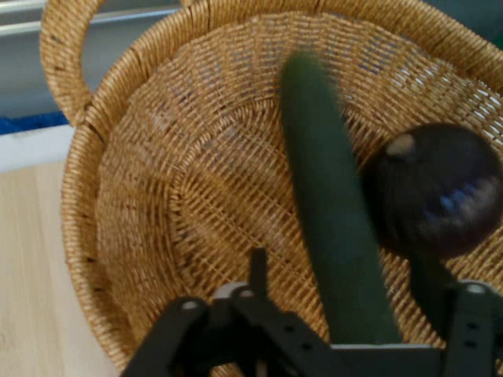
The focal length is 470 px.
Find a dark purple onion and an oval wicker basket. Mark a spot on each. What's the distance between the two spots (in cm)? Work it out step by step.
Dark purple onion: at (440, 196), depth: about 24.7 cm
Oval wicker basket: at (158, 196), depth: about 29.8 cm
Gap across the image: about 15.6 cm
Depth gap = 29.8 - 24.7 = 5.1 cm
Total distance = sqrt(gap across the image^2 + depth gap^2) = sqrt(15.6^2 + 5.1^2) = 16.4 cm
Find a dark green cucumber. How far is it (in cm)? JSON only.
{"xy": [330, 212], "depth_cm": 25.5}
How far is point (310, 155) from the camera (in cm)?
27.1
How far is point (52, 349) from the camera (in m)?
0.28
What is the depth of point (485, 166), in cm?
25.1
